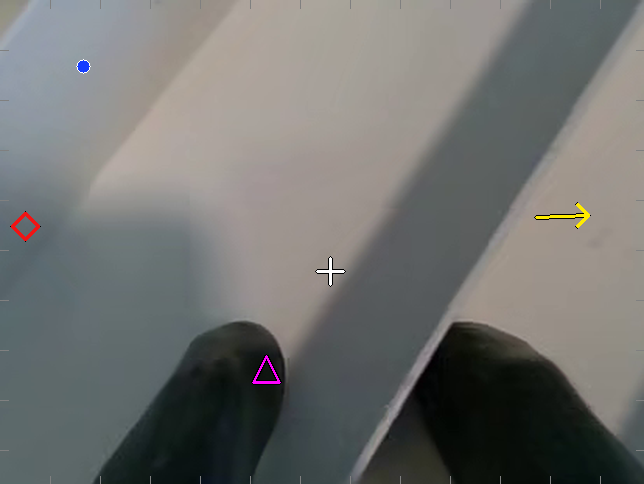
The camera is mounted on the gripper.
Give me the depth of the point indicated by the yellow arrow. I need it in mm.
107 mm
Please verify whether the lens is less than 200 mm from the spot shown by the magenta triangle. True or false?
True
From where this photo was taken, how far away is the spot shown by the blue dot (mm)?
132 mm
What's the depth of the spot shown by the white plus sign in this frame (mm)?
117 mm
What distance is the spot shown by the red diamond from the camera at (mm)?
136 mm
